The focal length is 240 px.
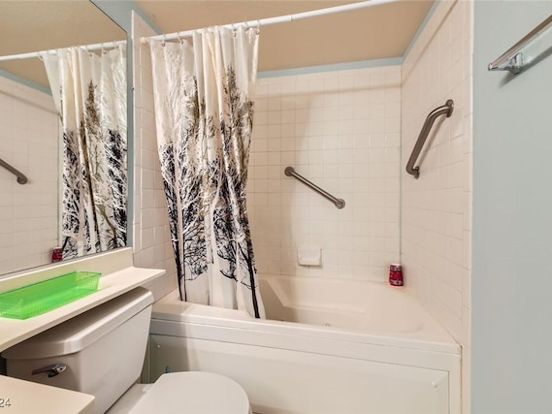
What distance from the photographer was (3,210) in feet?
2.24

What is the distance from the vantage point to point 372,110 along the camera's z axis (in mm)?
1774

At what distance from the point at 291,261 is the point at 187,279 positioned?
0.86 metres

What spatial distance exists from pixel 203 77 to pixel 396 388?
1614mm

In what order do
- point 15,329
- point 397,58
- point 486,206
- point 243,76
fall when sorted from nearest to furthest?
point 15,329, point 486,206, point 243,76, point 397,58

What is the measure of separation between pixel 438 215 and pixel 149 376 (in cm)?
160

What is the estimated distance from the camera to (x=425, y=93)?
4.44 feet

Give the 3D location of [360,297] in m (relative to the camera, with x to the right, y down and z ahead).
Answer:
(0.58, 0.63, 1.72)

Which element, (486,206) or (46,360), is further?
(486,206)

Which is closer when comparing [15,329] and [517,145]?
[15,329]

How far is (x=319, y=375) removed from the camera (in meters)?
1.03

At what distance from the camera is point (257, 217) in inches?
76.9

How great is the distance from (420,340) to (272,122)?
5.35ft

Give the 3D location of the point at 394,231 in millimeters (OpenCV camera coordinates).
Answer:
(836, 172, 1766)

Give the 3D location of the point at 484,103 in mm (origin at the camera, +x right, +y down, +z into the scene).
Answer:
(711, -355, 863)

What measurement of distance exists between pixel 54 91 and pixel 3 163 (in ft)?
1.05

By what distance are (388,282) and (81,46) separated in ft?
6.94

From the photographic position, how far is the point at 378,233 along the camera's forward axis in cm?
178

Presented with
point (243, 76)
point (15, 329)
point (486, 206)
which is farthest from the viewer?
point (243, 76)

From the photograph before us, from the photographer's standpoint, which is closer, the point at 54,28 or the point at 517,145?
the point at 517,145

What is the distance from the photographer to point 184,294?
4.21 ft

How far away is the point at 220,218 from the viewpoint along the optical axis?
3.97 feet

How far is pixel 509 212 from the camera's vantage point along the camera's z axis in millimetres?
743
